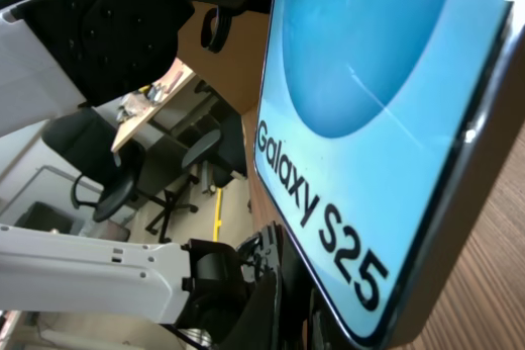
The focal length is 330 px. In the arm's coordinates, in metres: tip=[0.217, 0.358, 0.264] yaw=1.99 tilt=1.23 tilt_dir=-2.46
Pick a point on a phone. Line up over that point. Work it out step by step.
Phone: pixel (406, 68)
Where the gripper would land: below the picture
Offset right in the picture ≈ 0.054 m
Offset up in the picture ≈ 0.002 m
Picture right, in the arm's axes = (cos(yaw), sin(yaw)) = (cos(1.99), sin(1.99)) = (-0.407, 0.913)
Picture up, in the arm's axes = (-sin(yaw), cos(yaw)) = (-0.913, -0.407)
Move = offset right * picture right + offset up * picture up = 0.054 * (-0.407, 0.913) + 0.002 * (-0.913, -0.407) = (-0.024, 0.048) m
Target = tip + move = (0.217, 0.358) + (-0.024, 0.048) = (0.193, 0.406) m
Distance to move = sqrt((-0.024)^2 + 0.048^2) = 0.054 m
Lined up before moving (within 0.02 m)? 0.054 >= 0.02, so no
